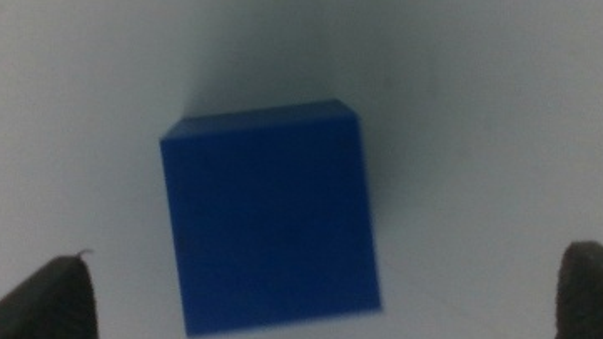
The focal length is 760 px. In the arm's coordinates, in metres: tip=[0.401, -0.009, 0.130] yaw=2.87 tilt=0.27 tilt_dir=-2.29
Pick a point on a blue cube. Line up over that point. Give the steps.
Blue cube: at (271, 217)
Where the gripper would land: (286, 212)
Gap right in the image ≈ -0.004 m
Gap up in the image ≈ -0.001 m
Image right, in the arm's axes = (cos(yaw), sin(yaw)) = (cos(2.87), sin(2.87)) = (-0.963, 0.268)
Image up, in the arm's axes = (-sin(yaw), cos(yaw)) = (-0.268, -0.963)
Move = gap right × image right + gap up × image up = -0.004 × (-0.963, 0.268) + (-0.001) × (-0.268, -0.963) = (0.004, 0.000) m
Goal = tip + move = (0.401, -0.009) + (0.004, 0.000) = (0.405, -0.009) m
Length of the move = √(0.004² + 0.000²) = 0.004 m
Lined up before moving (within 0.02 m)? 0.004 < 0.02, so yes
